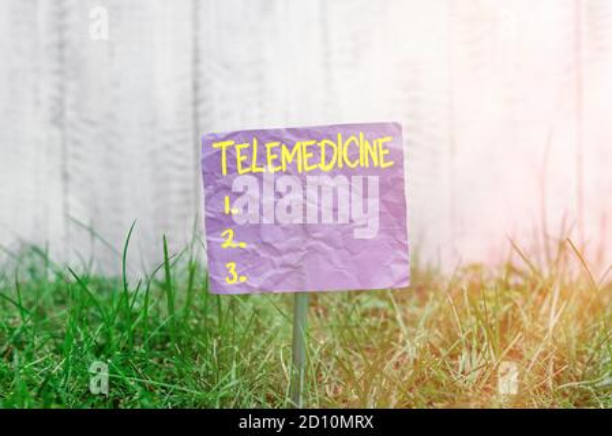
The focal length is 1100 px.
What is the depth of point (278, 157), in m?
0.598
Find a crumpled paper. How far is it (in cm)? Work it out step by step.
Pixel: (303, 240)
Opposite edges: (205, 210), (406, 226)
Span in the image = √((406 − 205)² + (226 − 210)²) = 202 px
True span ≈ 10.9 cm
Depth = focal length × true span ÷ span in the image = 1100 × 10.9 ÷ 202 = 59.4 cm
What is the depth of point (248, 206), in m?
0.598
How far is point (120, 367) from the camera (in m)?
0.661
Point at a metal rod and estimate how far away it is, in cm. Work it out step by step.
Pixel: (299, 348)
Opposite edges: (297, 408), (301, 292)
Span in the image = √((301 − 297)² + (408 − 292)²) = 116 px
True span ≈ 6.3 cm
Depth = focal length × true span ÷ span in the image = 1100 × 6.3 ÷ 116 = 59.7 cm
